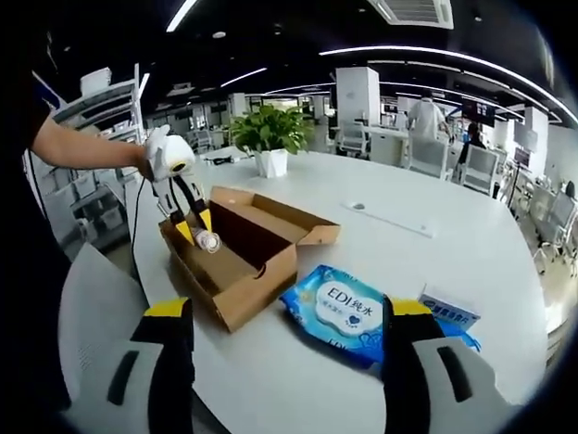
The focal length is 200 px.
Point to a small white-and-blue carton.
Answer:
(446, 312)

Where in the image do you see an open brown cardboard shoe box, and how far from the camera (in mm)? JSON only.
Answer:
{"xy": [232, 255], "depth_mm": 424}

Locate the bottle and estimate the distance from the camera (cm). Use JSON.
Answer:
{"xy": [207, 240], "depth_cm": 29.1}

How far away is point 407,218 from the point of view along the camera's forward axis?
507 millimetres

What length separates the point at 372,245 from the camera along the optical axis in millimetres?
423

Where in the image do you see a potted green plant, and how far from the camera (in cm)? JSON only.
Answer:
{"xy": [271, 135], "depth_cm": 75.2}

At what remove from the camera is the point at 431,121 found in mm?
1785

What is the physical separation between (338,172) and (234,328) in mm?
798

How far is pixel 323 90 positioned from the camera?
548.9cm

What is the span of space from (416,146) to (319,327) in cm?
211.5

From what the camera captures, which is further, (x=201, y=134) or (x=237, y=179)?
(x=201, y=134)

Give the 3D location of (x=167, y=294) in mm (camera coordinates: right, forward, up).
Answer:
(-249, 321, -159)

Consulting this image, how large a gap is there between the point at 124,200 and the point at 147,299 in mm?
950

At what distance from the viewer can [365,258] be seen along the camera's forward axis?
388 mm

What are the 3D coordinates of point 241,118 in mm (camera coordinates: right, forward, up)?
(-205, 751, 426)

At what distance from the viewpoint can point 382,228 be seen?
0.474 m

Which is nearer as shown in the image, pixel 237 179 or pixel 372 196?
pixel 372 196

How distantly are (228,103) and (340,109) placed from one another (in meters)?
3.914

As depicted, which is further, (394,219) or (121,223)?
(121,223)

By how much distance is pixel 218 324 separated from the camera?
0.273 meters

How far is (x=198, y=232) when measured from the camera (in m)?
0.315
